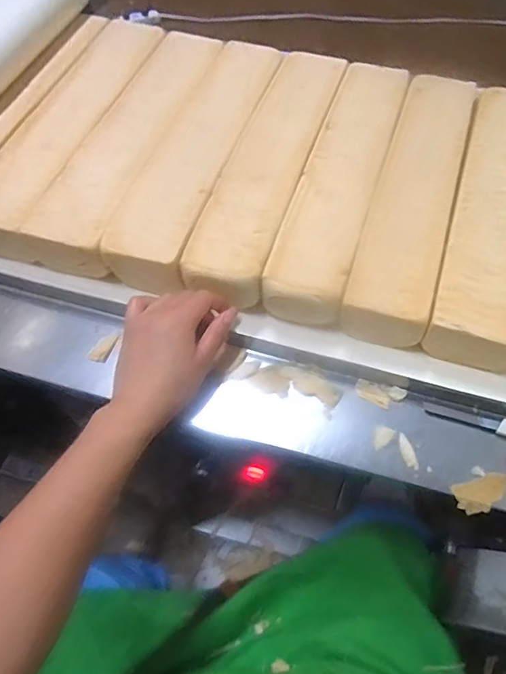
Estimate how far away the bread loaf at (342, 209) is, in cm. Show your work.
Endpoints: (371, 64), (292, 322)
True span ≈ 29.1 cm
Span in the image = √((371 - 292)² + (322 - 64)²) = 270 px
Focal length ≈ 510 px
Depth = focal length × true span / span in the image = 510 × 29.1 / 270 = 55.0 cm
